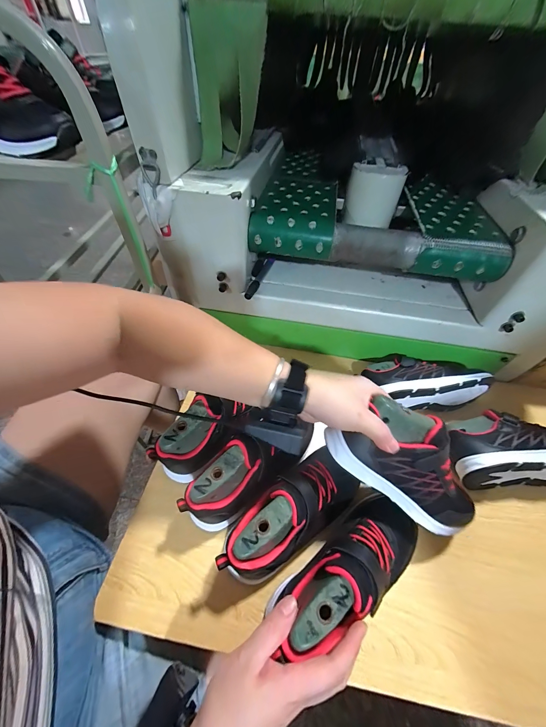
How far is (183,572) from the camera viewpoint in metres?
0.344

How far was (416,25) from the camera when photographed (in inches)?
37.19

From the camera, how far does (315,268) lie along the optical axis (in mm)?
566

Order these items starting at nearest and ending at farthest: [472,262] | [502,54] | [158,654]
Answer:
[158,654], [472,262], [502,54]

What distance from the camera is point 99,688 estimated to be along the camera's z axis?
11.55 inches

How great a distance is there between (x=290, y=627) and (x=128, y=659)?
22.0 centimetres

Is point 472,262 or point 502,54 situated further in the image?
point 502,54

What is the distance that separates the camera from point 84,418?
423 mm

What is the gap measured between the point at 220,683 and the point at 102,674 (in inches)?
6.90

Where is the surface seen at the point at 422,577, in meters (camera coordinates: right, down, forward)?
(0.198, 0.282, 0.353)

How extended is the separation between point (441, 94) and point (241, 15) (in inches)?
50.11

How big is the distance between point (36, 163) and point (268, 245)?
31.7cm

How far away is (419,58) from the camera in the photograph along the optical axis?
3.368ft

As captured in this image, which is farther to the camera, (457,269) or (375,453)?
(457,269)

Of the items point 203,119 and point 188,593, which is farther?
point 203,119

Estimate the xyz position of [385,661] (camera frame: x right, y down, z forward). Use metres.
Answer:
(0.128, 0.340, 0.304)

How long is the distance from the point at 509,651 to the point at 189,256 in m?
0.693

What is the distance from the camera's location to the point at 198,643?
11.96 inches

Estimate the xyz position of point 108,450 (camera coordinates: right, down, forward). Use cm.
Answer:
(-27.8, 14.6, 45.2)

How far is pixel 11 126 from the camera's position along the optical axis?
32.1 cm

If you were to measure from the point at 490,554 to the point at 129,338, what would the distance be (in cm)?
53.2

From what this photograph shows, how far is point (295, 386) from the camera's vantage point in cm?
28.5

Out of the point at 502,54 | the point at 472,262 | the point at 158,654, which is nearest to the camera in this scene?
the point at 158,654
